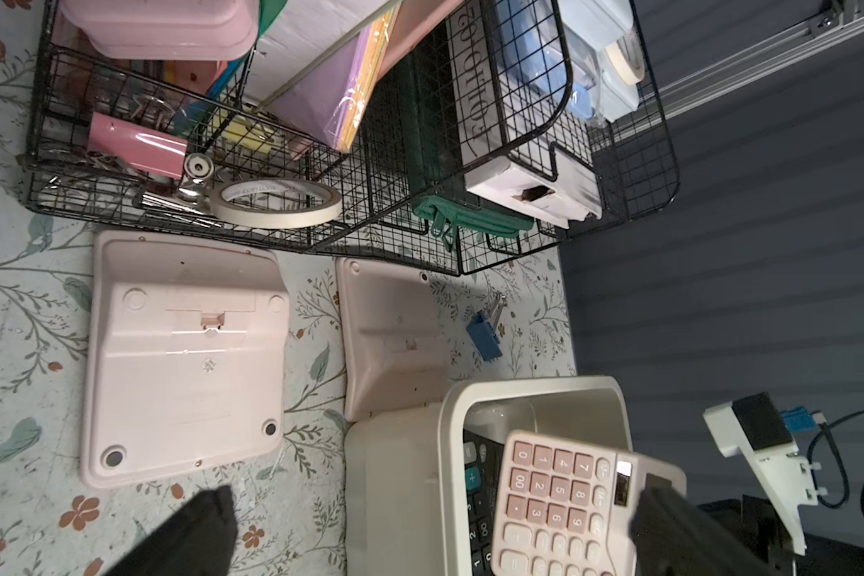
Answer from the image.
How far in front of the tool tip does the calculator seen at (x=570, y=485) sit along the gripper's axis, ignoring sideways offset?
Still 159 mm.

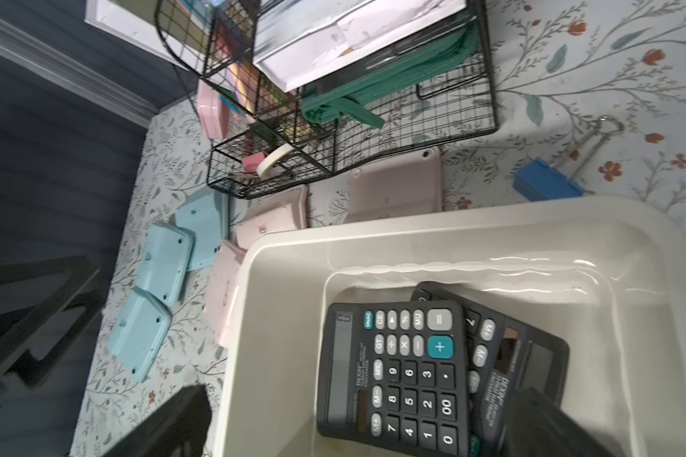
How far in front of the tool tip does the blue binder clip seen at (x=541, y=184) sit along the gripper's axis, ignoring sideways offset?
Still 218 mm.

